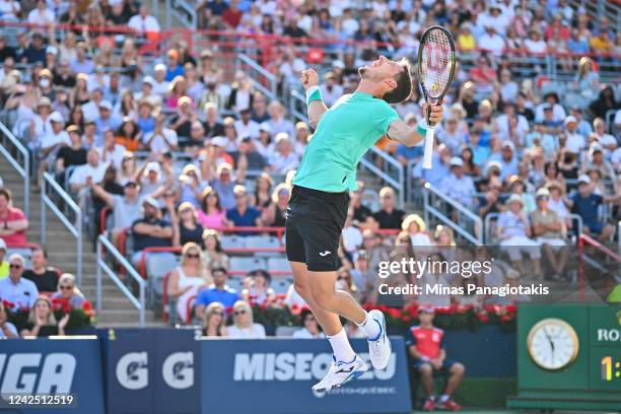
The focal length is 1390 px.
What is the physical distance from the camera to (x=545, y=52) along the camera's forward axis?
26312 millimetres

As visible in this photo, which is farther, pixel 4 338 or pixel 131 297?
pixel 131 297

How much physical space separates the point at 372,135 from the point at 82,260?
8.47 m

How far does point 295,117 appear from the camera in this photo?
2216 cm

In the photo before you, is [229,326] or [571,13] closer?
[229,326]

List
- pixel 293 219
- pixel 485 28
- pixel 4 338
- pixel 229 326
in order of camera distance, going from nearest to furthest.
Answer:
pixel 293 219 < pixel 4 338 < pixel 229 326 < pixel 485 28

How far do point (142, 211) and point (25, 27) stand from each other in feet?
18.4

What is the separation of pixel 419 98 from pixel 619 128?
11.2 feet

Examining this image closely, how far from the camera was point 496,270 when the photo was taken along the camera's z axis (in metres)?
13.7

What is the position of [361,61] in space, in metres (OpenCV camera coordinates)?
(0.88, -2.51, 23.97)

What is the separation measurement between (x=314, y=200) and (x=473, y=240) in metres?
9.52

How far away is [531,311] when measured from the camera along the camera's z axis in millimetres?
14688

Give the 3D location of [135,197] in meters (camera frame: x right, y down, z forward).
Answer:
(-2.24, -0.12, 17.75)

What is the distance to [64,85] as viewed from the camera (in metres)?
20.4

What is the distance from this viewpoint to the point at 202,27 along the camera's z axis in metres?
24.4

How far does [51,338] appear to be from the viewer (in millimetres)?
12641

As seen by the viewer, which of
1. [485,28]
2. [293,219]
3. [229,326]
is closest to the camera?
[293,219]

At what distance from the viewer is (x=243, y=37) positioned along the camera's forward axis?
77.5 ft

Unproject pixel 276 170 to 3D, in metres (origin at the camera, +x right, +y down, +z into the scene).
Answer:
(-0.49, -0.52, 19.86)

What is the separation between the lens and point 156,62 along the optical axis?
22.1 metres

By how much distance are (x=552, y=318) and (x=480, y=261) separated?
1.33 meters

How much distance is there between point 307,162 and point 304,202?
295mm

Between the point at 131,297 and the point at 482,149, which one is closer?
the point at 131,297
